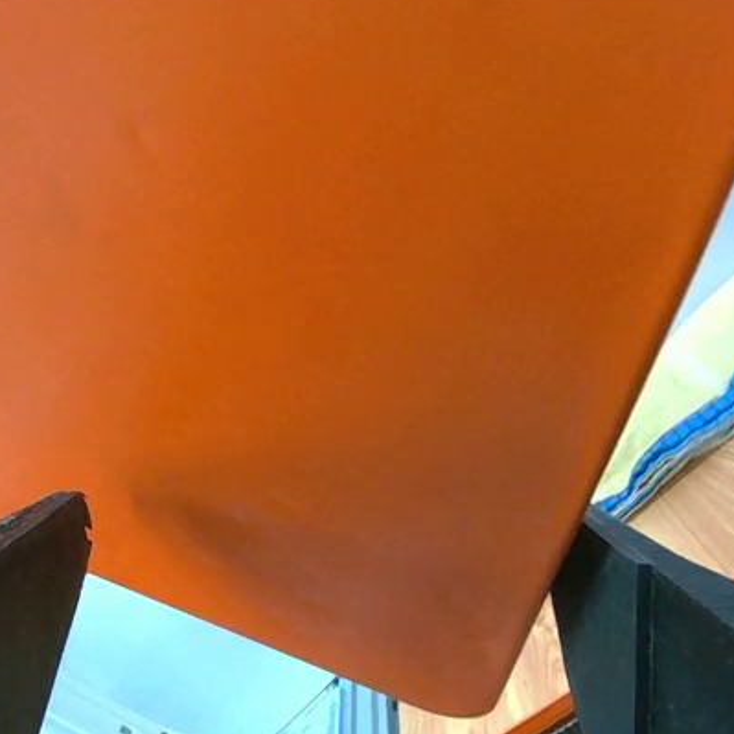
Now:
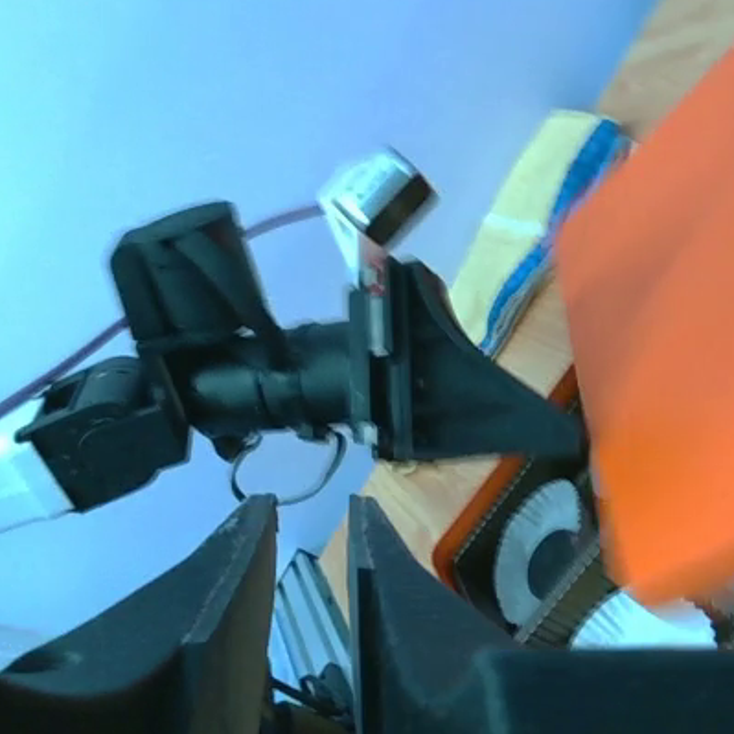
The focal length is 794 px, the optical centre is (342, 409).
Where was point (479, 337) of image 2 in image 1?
[613, 490]
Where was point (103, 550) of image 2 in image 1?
hidden
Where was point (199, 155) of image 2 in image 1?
hidden
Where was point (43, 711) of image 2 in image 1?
on the gripper
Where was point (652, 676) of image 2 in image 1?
on the gripper
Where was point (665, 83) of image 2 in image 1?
out of view
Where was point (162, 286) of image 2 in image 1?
moved
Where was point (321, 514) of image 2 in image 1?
hidden
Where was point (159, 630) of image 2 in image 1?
on the gripper
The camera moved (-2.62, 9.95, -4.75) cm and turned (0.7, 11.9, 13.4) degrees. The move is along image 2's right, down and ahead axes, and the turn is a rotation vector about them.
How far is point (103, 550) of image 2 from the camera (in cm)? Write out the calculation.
Match in image 1: hidden, so can't triangulate
Depth by eye ≈ 83.5 cm
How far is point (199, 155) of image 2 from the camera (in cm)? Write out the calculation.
Match in image 1: hidden, so can't triangulate
Depth by eye ≈ 75.1 cm
